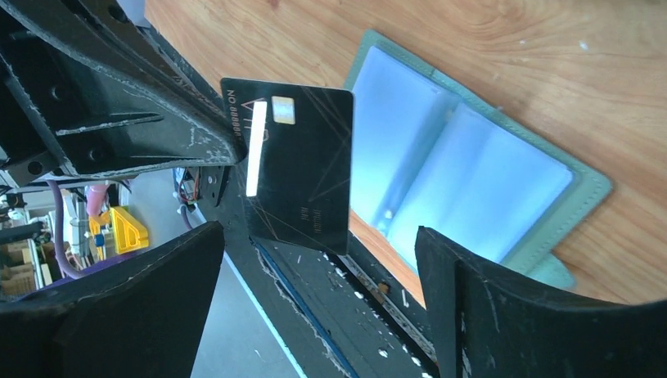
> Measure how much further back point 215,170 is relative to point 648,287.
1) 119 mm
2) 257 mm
2) 257 mm
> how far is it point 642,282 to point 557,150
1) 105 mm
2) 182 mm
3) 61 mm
3) 61 mm
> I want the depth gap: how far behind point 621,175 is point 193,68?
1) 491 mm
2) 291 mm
2) 291 mm
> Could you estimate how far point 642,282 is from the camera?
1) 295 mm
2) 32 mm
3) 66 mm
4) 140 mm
4) 140 mm
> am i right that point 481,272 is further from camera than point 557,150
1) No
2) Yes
1) No
